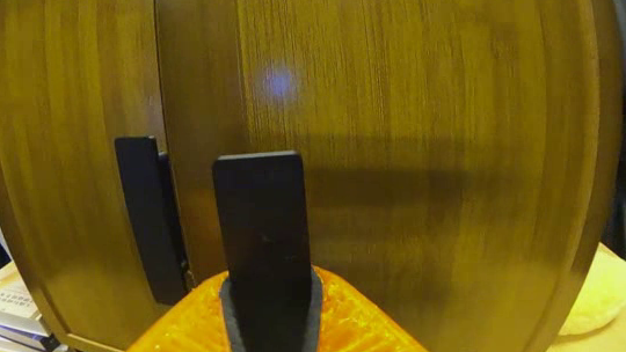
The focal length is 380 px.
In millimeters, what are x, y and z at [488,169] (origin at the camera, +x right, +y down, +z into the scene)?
(105, -1, 205)

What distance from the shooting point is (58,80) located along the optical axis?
0.761ft

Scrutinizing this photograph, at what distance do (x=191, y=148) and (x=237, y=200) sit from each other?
57mm

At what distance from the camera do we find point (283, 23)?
15.8cm

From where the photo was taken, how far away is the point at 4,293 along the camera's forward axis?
16.89 inches

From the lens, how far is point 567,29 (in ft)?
0.56

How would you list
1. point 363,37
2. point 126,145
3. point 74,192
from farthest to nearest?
point 74,192 > point 126,145 > point 363,37

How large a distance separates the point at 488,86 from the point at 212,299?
179 millimetres

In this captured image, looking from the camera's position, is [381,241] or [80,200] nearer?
[381,241]

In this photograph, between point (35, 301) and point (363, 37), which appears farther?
point (35, 301)

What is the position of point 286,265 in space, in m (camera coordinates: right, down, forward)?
(-0.008, 0.034, 0.121)

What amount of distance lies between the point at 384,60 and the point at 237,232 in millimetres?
119

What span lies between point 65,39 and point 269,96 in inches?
7.49

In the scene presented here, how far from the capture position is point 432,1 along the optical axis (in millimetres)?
165

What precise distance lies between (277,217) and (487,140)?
0.467 feet

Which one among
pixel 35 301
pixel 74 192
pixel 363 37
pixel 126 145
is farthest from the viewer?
pixel 35 301

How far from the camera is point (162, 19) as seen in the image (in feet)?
0.45

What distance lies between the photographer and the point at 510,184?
0.21 metres

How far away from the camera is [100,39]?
8.59 inches

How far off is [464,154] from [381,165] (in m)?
0.05

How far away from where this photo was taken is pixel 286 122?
17.5 cm

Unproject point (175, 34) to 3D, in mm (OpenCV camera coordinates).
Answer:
(-60, -69, 142)

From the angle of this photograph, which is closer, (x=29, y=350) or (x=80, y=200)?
(x=80, y=200)
